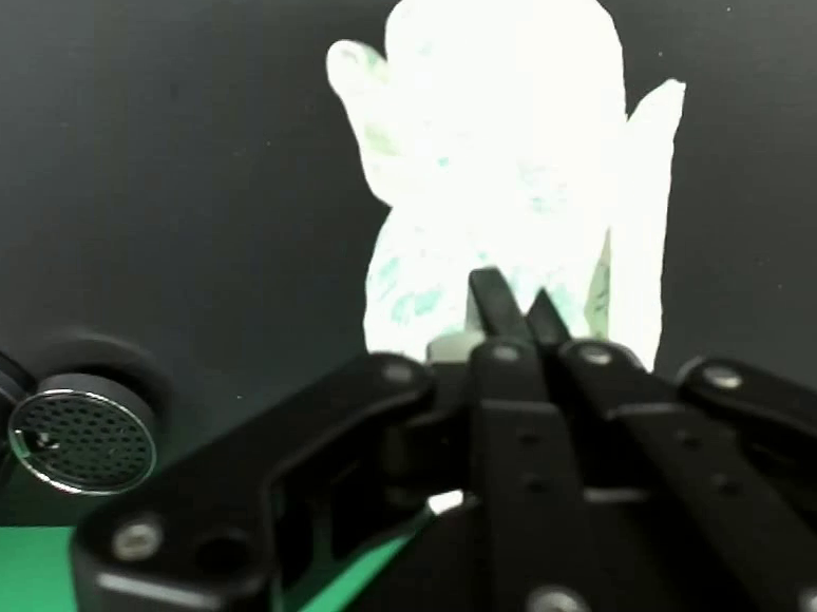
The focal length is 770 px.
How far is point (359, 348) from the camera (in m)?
0.48
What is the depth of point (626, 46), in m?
0.37
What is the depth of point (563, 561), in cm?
7.4
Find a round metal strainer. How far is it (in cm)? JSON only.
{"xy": [82, 434], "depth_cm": 48.4}
